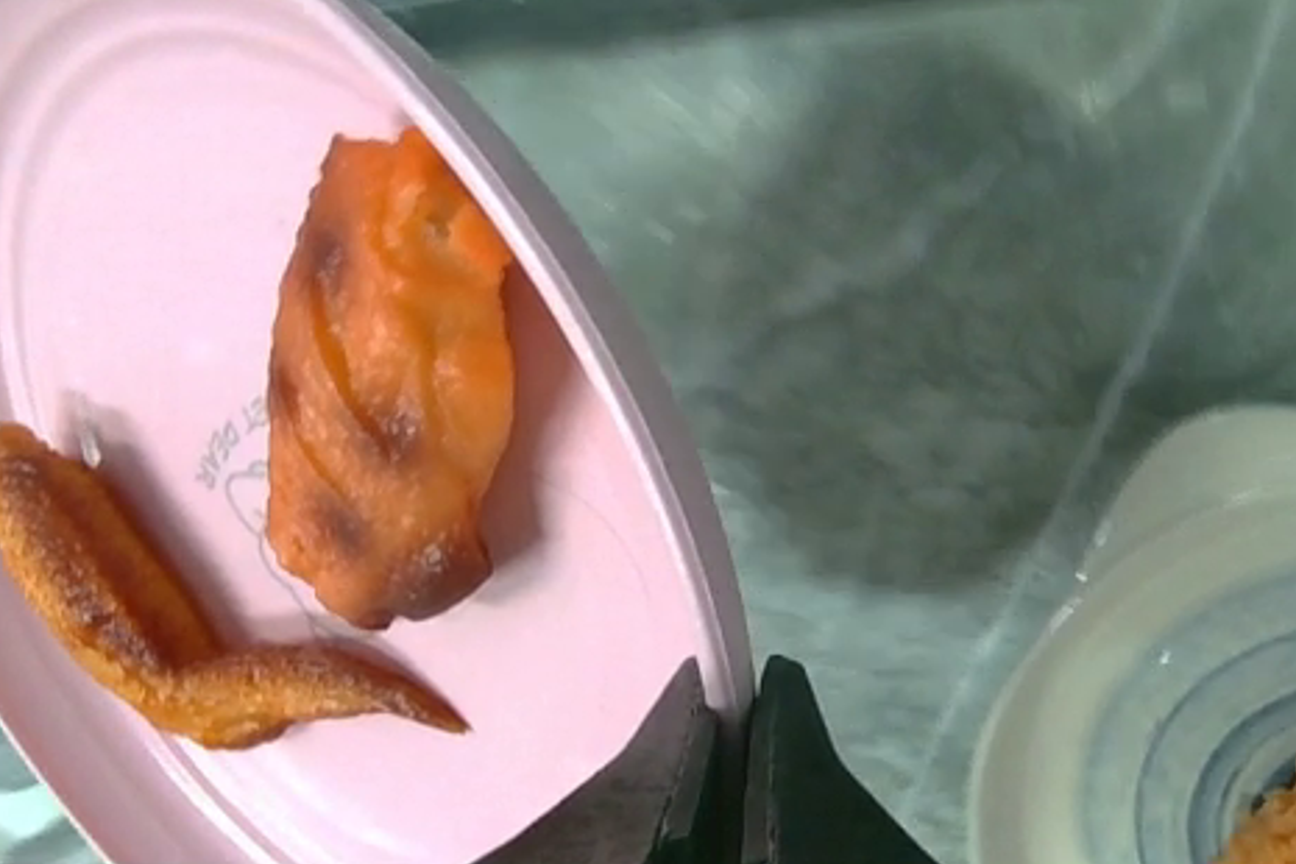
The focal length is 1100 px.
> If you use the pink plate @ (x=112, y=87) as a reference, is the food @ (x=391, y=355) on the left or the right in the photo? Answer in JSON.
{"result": "right"}
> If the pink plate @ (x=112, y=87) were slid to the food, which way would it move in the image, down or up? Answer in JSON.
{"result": "down"}
